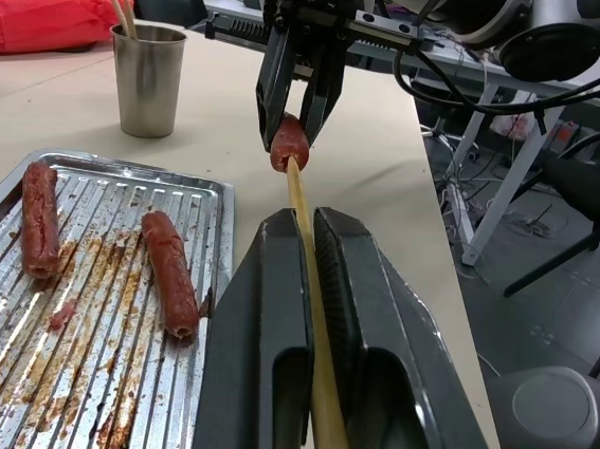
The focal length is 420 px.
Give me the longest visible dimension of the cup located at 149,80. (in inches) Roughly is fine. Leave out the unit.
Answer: 4
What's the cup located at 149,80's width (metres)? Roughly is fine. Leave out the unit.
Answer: 0.05
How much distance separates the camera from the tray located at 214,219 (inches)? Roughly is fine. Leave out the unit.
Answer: 11
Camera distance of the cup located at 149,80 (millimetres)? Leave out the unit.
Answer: 359
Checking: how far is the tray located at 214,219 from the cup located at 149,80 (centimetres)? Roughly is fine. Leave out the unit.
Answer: 16
